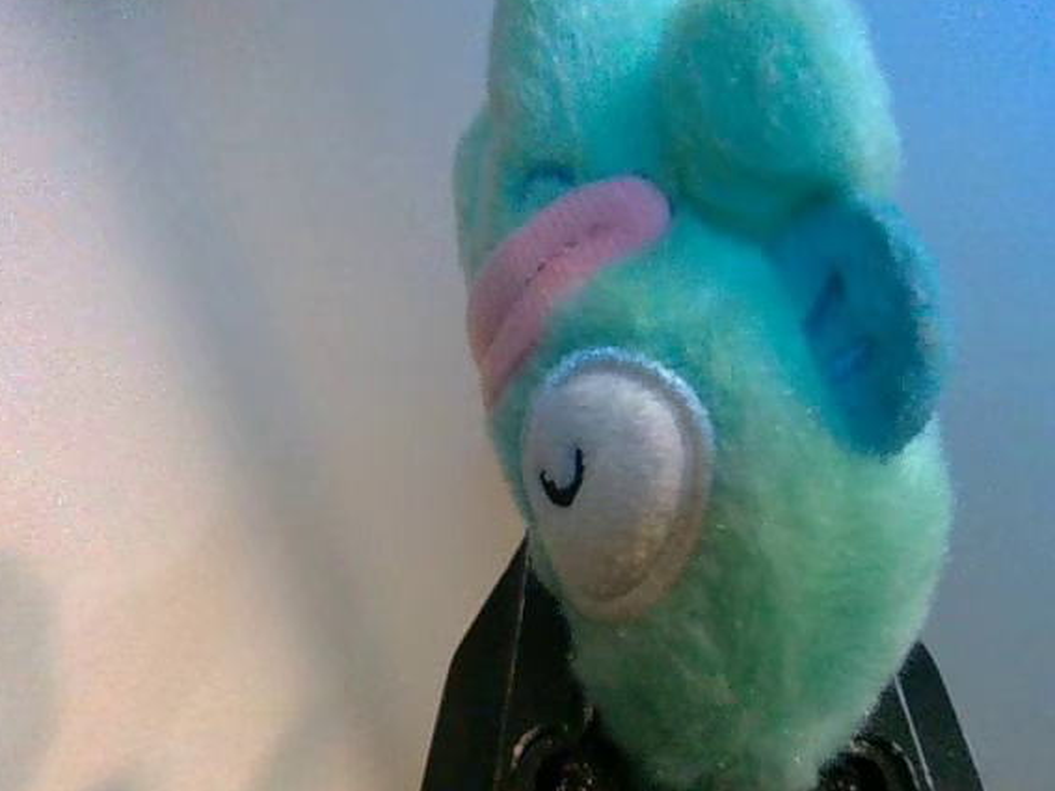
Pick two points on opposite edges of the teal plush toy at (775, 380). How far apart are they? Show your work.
Real size ≈ 3.9 cm
Opposite edges: (487, 413), (943, 361)
Size in pixels = √((943 − 487)² + (413 − 361)²) = 459 px
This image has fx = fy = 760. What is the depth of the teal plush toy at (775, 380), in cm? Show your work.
Depth = focal length × real size / size in pixels = 760 × 3.9 / 459 = 6.5 cm
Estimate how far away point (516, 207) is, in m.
0.073
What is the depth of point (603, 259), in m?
0.067
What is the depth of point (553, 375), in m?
0.064
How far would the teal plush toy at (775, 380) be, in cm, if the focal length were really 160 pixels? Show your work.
Depth = focal length × real size / size in pixels = 160 × 3.9 / 459 = 1.4 cm
